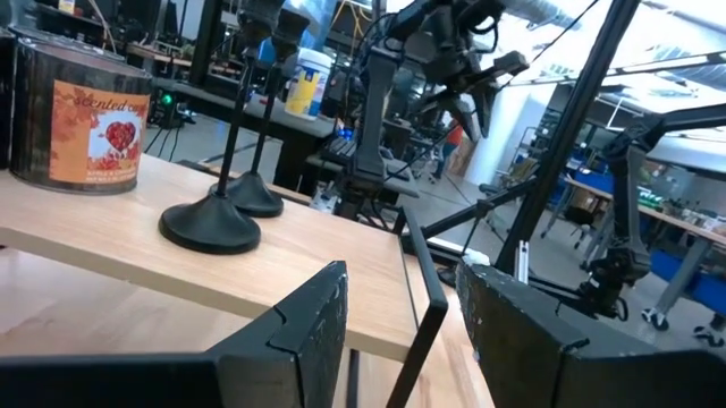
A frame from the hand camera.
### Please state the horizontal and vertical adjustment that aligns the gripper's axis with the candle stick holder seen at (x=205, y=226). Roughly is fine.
It's 12 cm to the left and 4 cm down.

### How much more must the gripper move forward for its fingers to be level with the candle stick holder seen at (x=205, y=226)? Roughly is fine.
Roughly 13 cm ahead of the tips.

